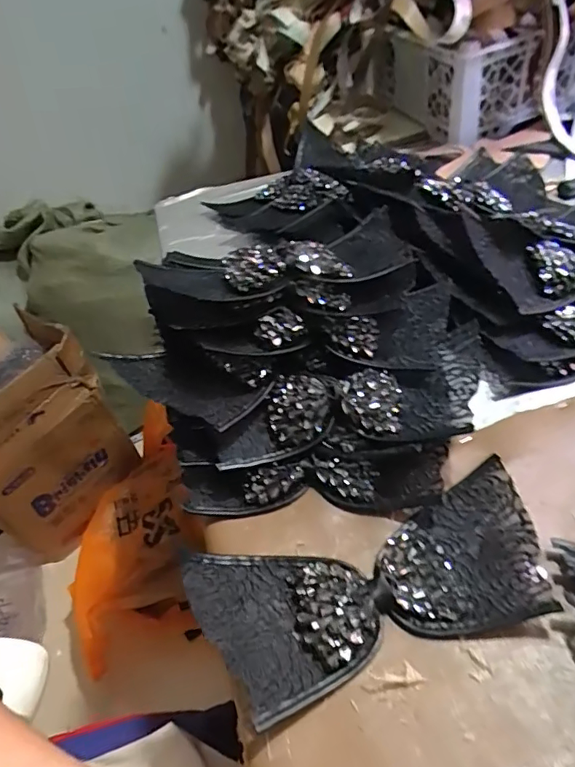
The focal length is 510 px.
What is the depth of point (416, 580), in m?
0.276
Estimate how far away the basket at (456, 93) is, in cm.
74.8
